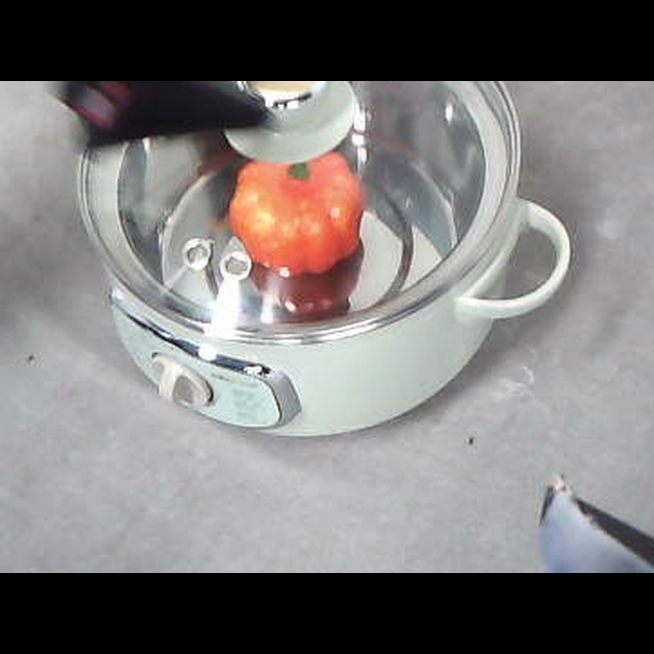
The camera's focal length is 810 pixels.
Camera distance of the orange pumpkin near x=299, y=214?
0.470 meters.
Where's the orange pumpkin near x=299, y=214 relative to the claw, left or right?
Right.
